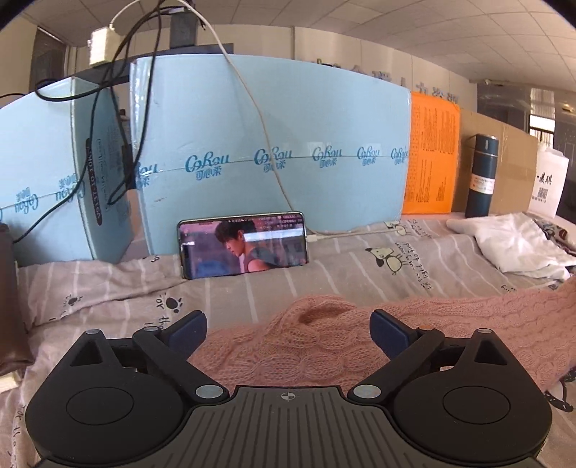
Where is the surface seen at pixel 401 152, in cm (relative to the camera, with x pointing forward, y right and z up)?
(44.4, 20.7, 17.5)

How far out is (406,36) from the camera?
283.4cm

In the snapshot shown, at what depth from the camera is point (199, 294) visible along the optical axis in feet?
0.878

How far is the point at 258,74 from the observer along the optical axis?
0.273 metres

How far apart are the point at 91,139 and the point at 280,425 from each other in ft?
1.119

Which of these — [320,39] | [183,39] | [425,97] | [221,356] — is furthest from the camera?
[320,39]

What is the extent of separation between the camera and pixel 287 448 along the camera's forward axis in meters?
0.042

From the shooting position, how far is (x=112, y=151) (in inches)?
12.98

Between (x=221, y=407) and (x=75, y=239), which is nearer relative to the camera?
(x=221, y=407)

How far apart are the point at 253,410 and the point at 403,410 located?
3.5 cm

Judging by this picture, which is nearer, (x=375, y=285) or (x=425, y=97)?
(x=375, y=285)

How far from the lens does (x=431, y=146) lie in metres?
0.513

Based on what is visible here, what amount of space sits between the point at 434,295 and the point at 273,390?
26.4 centimetres

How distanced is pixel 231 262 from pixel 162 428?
0.886 ft

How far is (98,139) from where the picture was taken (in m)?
0.274

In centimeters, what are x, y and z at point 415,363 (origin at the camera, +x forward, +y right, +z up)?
(7.1, 3.9, -3.6)

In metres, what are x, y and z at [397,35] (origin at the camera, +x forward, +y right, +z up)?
(2.907, 1.652, 3.241)

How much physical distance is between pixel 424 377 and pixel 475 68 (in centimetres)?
586.5

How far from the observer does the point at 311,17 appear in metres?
2.660

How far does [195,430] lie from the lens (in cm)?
4.5

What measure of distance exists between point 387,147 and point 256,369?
412mm

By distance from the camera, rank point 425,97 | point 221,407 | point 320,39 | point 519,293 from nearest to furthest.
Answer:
point 221,407, point 519,293, point 425,97, point 320,39

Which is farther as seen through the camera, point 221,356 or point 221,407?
point 221,356
